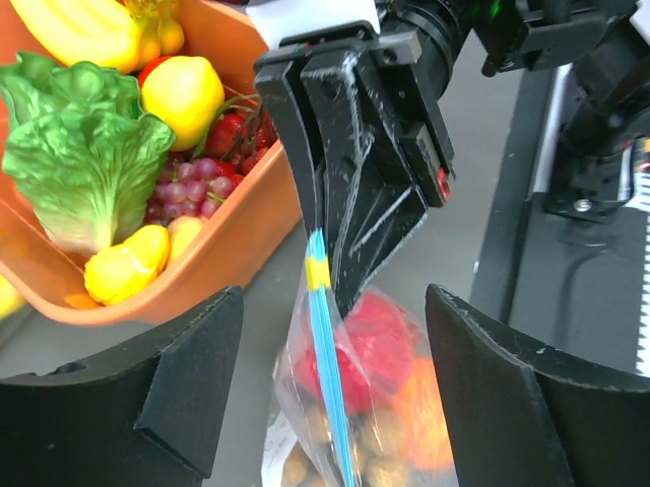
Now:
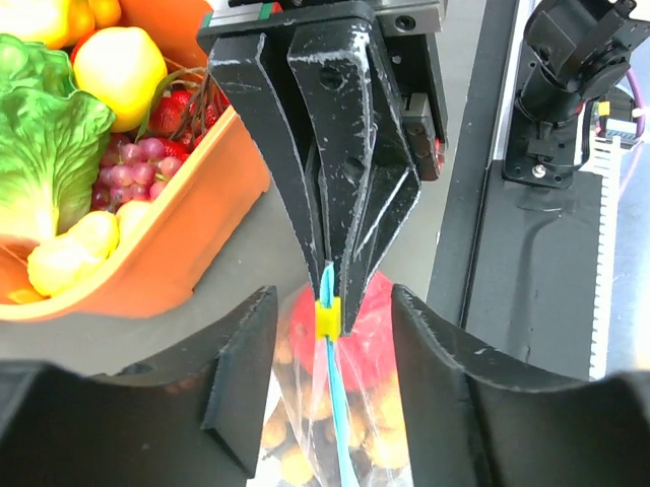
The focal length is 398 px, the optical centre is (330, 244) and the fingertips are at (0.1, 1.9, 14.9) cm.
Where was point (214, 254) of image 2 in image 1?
[254, 272]
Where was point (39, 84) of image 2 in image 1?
[113, 107]
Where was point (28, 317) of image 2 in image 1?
[84, 321]
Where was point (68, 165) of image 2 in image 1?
[130, 181]
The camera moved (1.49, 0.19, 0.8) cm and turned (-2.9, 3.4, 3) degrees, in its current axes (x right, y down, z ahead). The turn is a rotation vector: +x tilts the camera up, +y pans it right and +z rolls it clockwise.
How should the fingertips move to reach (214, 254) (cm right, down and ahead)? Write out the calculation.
In image 1: (254, 272)
Lens distortion: small
Without the rotation = (254, 272) rotated by (2.9, -3.4, -3) degrees = (231, 257)
Disparity in x = 231 - 214 = 17 px
Pixels from centre = 231 - 330 = -99 px
Depth = (focal length * move right - pixels from centre * move ahead) / disparity = (398 * 1.49 - (-99) * 0.8) / 17 = (593.02 - (-79.2)) / 17 = 672.22 / 17 = 39.5 cm
Right of the camera = (x - centre x) * depth / focal length = (214 - 330) * 39.5 / 398 = -11.5 cm
Down from the camera = (y - centre y) * depth / focal length = (254 - 244) * 39.5 / 398 = 1.0 cm
Offset = (right, down, depth) - fingertips = (-11.5, 1.0, 39.5) - (0.1, 1.9, 14.9) = (-11.6, -0.9, 24.6) cm
Is that point where the fingertips would close? no
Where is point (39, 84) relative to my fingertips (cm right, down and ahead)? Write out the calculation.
In image 1: (113, 107)
Lens distortion: small
Without the rotation = (113, 107) rotated by (2.9, -3.4, -3) degrees = (69, 92)
Disparity in x = 69 - 39 = 30 px
Pixels from centre = 69 - 330 = -261 px
Depth = (focal length * move right - pixels from centre * move ahead) / disparity = (398 * 1.49 - (-261) * 0.8) / 30 = (593.02 - (-208.8)) / 30 = 801.82 / 30 = 26.7 cm
Right of the camera: about -19.8 cm
Down from the camera: about -10.9 cm
Offset = (right, down, depth) - fingertips = (-19.8, -10.9, 26.7) - (0.1, 1.9, 14.9) = (-19.9, -12.8, 11.8) cm
Is that point where the fingertips would close? no
